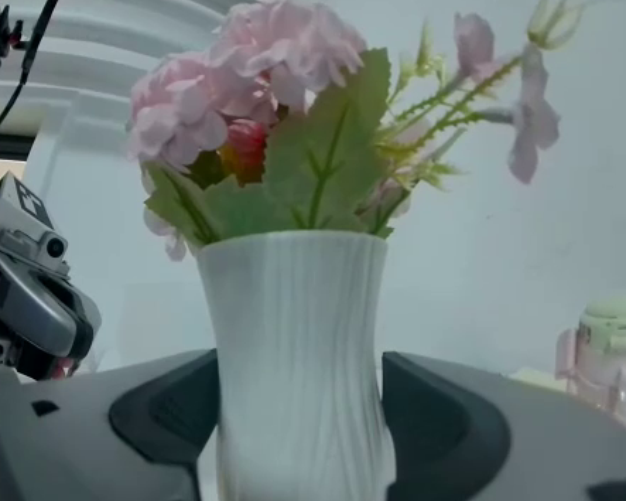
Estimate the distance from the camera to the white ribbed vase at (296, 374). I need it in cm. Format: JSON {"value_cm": 6.0}
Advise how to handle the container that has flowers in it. Keep it upright and grip its sides gently so the flowers don't fall out or get crushed.
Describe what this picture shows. A gripper's two dark-padded fingers are on either side of a white ribbed vase of pink flowers and green leaves, with a pale wall behind and robotic-looking equipment on the left.
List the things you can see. A white vase, pink flowers with green leaves, a red bloom, gripper fingers, grey and black equipment, a black cable, and a pink container with a pale green lid.
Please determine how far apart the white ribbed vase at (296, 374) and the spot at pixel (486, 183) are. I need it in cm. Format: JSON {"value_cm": 47.4}
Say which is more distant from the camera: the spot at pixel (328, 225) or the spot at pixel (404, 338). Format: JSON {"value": "spot at pixel (404, 338)"}
